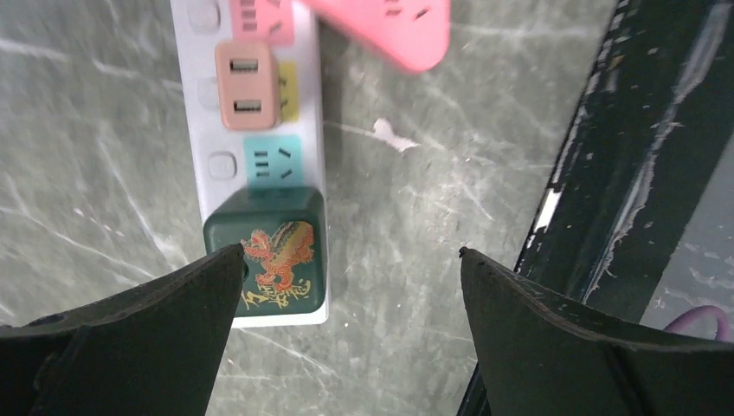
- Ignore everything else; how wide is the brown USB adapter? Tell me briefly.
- 2.7 centimeters wide.
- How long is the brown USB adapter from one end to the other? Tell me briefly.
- Maybe 3.9 centimeters.
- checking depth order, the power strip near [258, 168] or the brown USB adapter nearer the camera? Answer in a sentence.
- That's the brown USB adapter.
